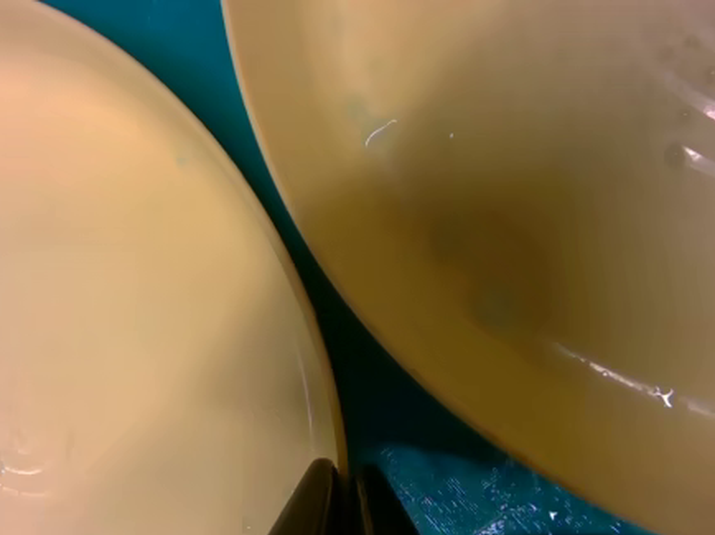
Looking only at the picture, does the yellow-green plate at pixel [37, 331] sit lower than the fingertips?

no

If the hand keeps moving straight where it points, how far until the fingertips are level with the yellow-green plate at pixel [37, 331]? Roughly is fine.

41 millimeters

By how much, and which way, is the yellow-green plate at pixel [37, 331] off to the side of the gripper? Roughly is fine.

left 74 millimeters

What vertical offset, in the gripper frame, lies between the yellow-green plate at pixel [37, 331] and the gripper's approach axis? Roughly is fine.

up 10 millimeters

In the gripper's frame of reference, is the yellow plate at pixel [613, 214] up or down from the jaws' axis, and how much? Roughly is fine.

up 46 millimeters

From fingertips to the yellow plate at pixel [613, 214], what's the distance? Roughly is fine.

67 millimeters

